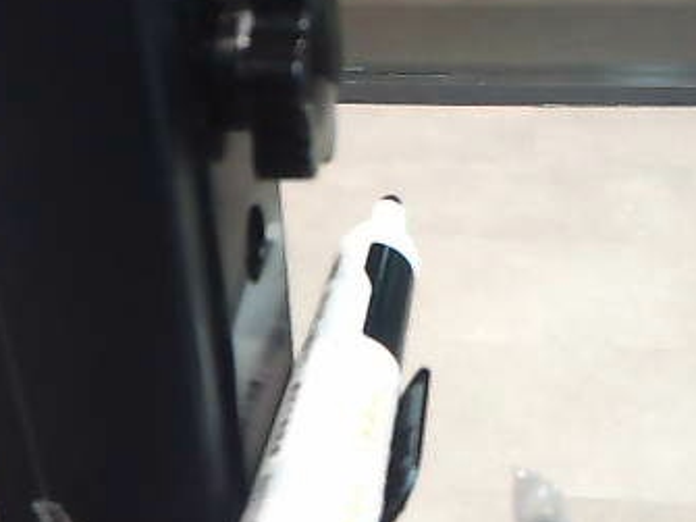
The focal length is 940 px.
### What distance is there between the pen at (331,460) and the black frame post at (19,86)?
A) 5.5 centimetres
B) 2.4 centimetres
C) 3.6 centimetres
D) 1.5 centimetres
A

